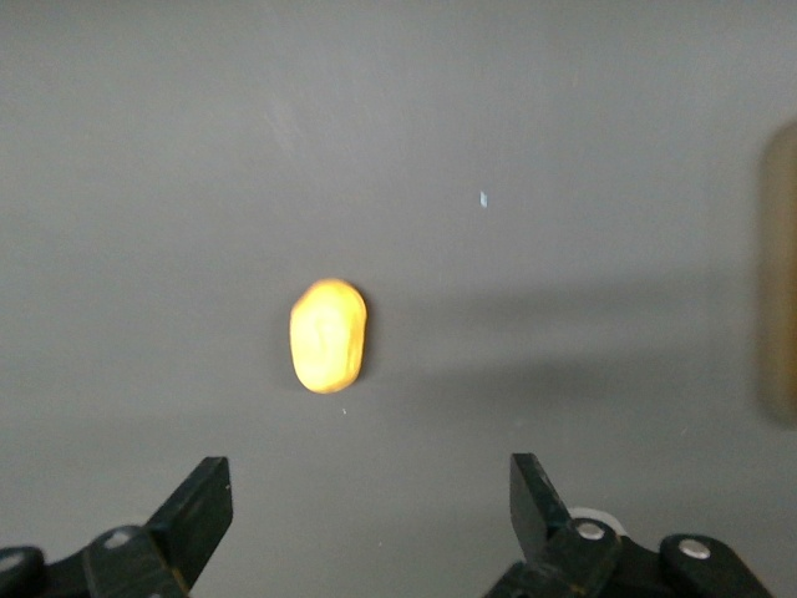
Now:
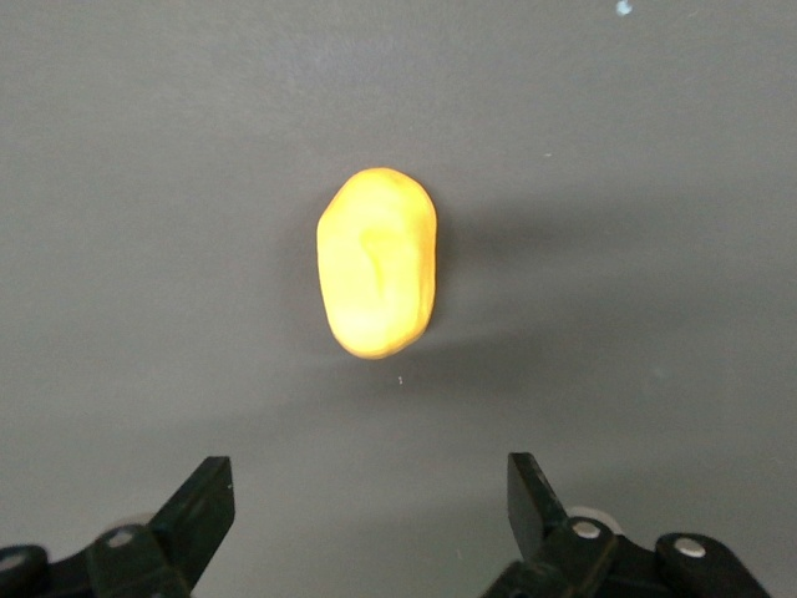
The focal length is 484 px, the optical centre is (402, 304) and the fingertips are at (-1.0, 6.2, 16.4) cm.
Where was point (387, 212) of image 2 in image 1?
[332, 309]
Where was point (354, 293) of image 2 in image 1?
[307, 354]
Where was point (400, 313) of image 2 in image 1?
[335, 368]
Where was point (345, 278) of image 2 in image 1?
[303, 344]
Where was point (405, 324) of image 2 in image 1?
[337, 375]
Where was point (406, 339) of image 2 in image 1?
[339, 384]
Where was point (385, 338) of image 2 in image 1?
[326, 382]
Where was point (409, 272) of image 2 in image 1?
[342, 344]
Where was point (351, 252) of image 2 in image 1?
[308, 329]
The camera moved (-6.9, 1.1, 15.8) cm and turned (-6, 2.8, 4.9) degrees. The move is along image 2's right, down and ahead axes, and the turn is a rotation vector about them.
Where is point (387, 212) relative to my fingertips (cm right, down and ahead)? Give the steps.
Same point in image 1: (332, 309)
Lens distortion: small
Corrected for the turn = (332, 309) rotated by (6, -2.8, -4.9) degrees = (306, 265)
Disparity in x = 306 - 387 = -81 px
Pixels from centre = 306 - 402 = -96 px
Depth = (focal length · move right - pixels from centre · move ahead) / disparity = (484 · (-6.9) - (-96) · 15.8) / (-81) = (-3339.6 - (-1516.8)) / (-81) = -1822.8 / (-81) = 22.5 cm
Right of the camera = (x - centre x) · depth / focal length = (387 - 402) · 22.5 / 484 = -0.7 cm
Down from the camera = (y - centre y) · depth / focal length = (212 - 304) · 22.5 / 484 = -4.3 cm
From the fingertips = (right, down, depth) - fingertips = (-0.7, -4.3, 22.5) - (-1.0, 6.2, 16.4) = (0.3, -10.5, 6.1) cm
Would the fingertips close on that exact spot? no
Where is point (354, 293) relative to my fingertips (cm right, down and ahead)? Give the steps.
Same point in image 1: (307, 354)
Lens distortion: small
Corrected for the turn = (307, 354) rotated by (6, -2.8, -4.9) degrees = (285, 312)
Disparity in x = 285 - 354 = -69 px
Pixels from centre = 285 - 402 = -117 px
Depth = (focal length · move right - pixels from centre · move ahead) / disparity = (484 · (-6.9) - (-117) · 15.8) / (-69) = (-3339.6 - (-1848.6)) / (-69) = -1491 / (-69) = 21.6 cm
Right of the camera = (x - centre x) · depth / focal length = (354 - 402) · 21.6 / 484 = -2.1 cm
Down from the camera = (y - centre y) · depth / focal length = (293 - 304) · 21.6 / 484 = -0.5 cm
From the fingertips = (right, down, depth) - fingertips = (-2.1, -0.5, 21.6) - (-1.0, 6.2, 16.4) = (-1.1, -6.7, 5.2) cm
Would the fingertips close on that exact spot? no
